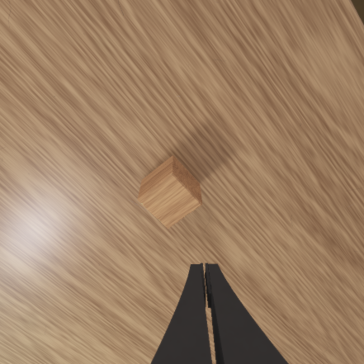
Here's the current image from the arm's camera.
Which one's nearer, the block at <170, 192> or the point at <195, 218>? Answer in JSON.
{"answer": "block at <170, 192>"}
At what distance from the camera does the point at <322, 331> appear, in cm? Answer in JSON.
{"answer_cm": 37.5}
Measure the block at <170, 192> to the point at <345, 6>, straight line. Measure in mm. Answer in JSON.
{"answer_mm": 184}
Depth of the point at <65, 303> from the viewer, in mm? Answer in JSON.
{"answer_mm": 352}
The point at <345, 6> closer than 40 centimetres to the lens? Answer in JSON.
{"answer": true}
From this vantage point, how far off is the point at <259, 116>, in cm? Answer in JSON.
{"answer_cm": 25.7}
